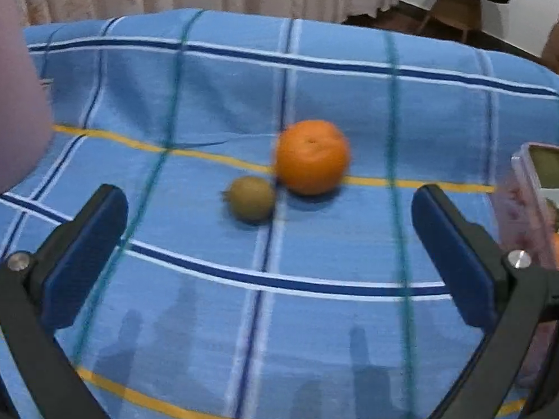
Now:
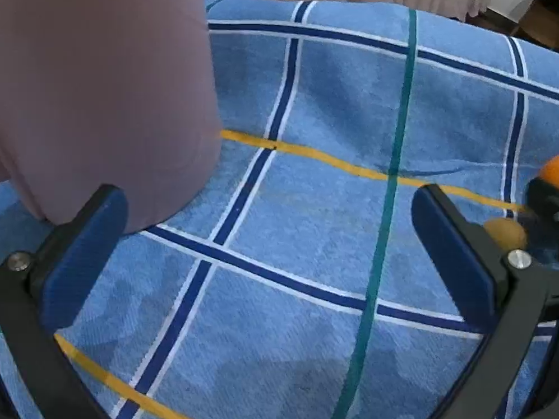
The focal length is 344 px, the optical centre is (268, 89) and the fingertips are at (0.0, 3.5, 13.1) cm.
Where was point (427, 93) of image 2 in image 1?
[193, 78]
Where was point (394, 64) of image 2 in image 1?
[168, 59]
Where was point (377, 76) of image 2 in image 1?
[155, 70]
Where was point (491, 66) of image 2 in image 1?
[256, 48]
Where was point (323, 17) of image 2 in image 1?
[122, 30]
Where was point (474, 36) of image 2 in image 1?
[249, 25]
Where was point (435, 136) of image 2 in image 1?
[203, 113]
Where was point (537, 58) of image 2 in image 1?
[314, 35]
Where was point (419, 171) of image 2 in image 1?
[190, 143]
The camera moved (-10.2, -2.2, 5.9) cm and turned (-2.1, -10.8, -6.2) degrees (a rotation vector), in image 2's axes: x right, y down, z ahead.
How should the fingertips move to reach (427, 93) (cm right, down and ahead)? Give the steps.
Same point in image 1: (193, 78)
Lens distortion: too large to triangulate
Depth by eye: about 19.2 cm
Right of the camera: about 9.6 cm
Down from the camera: about 0.3 cm
Offset = (right, down, depth) - fingertips = (9.6, 0.3, 19.2) - (0.0, 3.5, 13.1) = (9.6, -3.2, 6.1) cm
Would the fingertips close on that exact spot? no
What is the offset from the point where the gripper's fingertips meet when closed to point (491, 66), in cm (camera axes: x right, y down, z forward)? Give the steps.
Same point in image 1: (256, 48)
Lens distortion: too large to triangulate
Depth by eye: about 18.6 cm
Right of the camera: about 14.3 cm
Down from the camera: about -1.5 cm
Offset = (right, down, depth) - fingertips = (14.3, -1.5, 18.6) - (0.0, 3.5, 13.1) = (14.3, -5.0, 5.5) cm
Would the fingertips close on that exact spot? no
